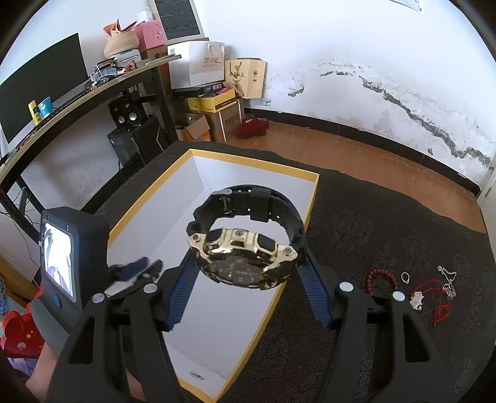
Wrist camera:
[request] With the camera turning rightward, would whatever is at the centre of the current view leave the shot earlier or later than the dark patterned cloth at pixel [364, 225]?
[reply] earlier
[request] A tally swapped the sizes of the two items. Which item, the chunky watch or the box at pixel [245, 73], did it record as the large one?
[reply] the chunky watch
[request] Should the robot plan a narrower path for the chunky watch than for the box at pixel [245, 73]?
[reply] yes
